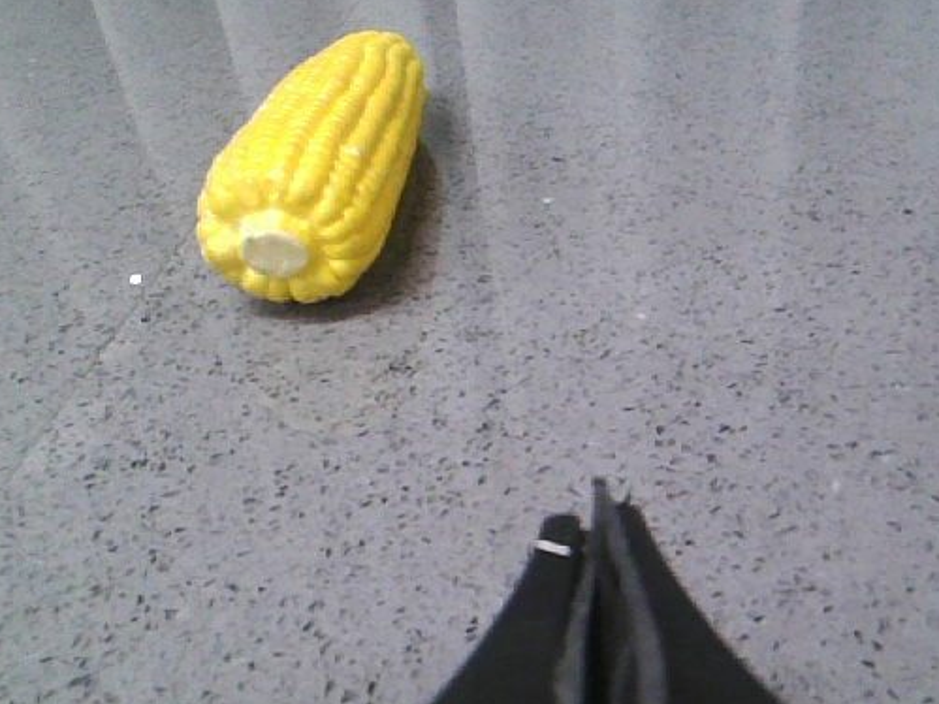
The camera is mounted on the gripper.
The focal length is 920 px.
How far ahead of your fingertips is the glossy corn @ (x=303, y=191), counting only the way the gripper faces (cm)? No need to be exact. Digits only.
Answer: 14
